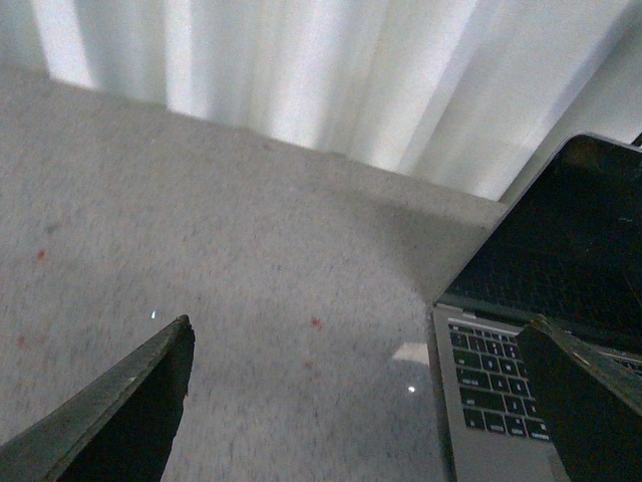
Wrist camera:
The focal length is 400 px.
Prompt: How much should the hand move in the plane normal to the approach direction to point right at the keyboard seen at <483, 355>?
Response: right 5.6 in, down 8.0 in

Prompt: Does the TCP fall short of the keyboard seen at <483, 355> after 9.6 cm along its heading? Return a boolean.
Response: true

